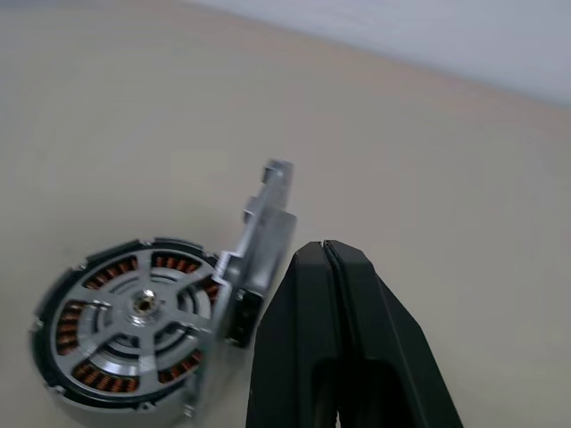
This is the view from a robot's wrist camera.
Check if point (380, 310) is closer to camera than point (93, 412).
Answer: yep
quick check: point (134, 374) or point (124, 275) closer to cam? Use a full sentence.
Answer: Comparing point (134, 374) and point (124, 275), the smaller distance from the camera belongs to point (134, 374).
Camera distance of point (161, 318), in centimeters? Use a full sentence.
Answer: From the look of it, point (161, 318) is 15.2 cm from the camera.
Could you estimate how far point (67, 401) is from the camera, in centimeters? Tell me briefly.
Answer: The depth at point (67, 401) is 13.1 cm.
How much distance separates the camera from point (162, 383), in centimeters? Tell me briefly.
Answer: The camera is separated from point (162, 383) by 13.7 cm.
